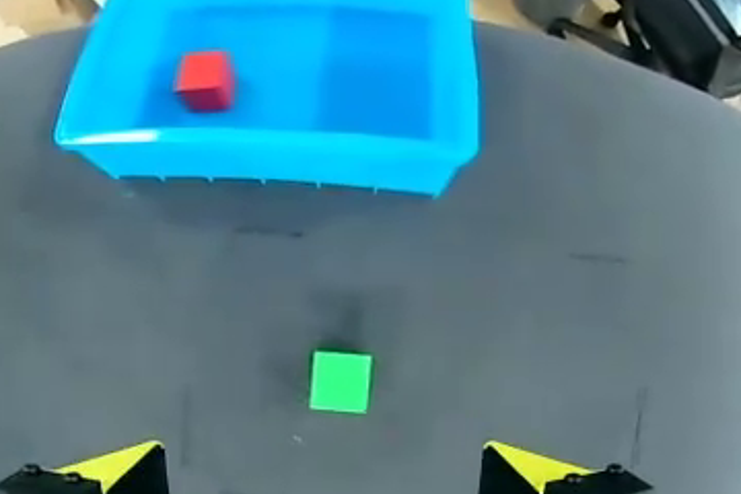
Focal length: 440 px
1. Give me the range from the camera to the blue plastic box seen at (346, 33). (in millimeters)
268 mm
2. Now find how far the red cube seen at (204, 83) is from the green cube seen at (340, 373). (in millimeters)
189 mm
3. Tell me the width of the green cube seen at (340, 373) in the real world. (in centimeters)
2.9 cm
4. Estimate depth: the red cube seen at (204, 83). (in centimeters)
23.4 cm
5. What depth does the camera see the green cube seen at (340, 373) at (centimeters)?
21.6 cm
